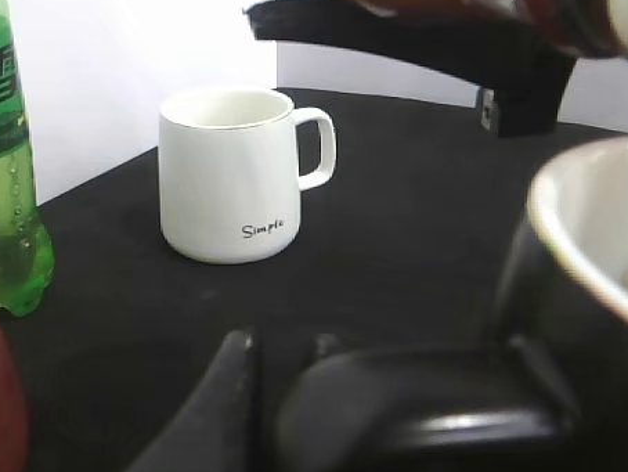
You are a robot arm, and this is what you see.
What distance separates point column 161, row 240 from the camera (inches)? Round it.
Approx. 17 in.
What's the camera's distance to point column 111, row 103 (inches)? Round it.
Approx. 20 in.
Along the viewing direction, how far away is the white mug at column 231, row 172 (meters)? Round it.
Approx. 0.37 m.
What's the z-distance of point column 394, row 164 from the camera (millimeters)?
Approx. 529 mm.
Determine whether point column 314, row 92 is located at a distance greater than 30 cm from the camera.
Yes.
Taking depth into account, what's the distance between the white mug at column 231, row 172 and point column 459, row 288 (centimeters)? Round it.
Approx. 14 cm.
